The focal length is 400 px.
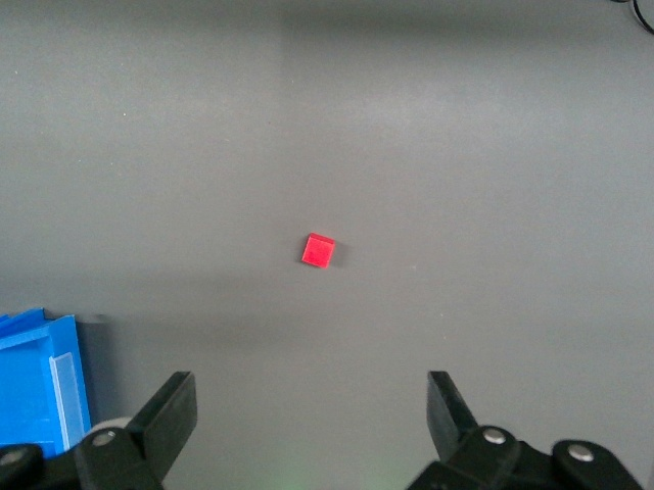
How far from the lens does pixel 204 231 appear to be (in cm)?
57.2

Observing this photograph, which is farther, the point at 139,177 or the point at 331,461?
the point at 331,461

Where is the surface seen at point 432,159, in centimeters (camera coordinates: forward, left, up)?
(55.2, -14.4, 12.1)

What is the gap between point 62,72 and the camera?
528 millimetres

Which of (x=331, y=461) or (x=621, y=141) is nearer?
(x=621, y=141)

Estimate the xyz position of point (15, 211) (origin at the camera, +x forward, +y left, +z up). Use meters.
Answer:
(0.565, 0.453, 0.050)

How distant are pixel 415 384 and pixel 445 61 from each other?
0.475 metres

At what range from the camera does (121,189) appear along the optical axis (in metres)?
0.559

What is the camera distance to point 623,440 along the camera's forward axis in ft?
2.106

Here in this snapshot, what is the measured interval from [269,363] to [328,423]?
139mm

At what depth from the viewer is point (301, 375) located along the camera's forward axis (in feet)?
2.026

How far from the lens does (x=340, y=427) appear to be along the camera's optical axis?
2.087 feet

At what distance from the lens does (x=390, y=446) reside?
2.110 feet

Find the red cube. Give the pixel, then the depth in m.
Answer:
(318,250), 0.552 m

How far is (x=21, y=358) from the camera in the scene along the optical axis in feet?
1.990

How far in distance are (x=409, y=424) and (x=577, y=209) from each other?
0.416 meters

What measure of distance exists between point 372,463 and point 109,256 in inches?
20.83
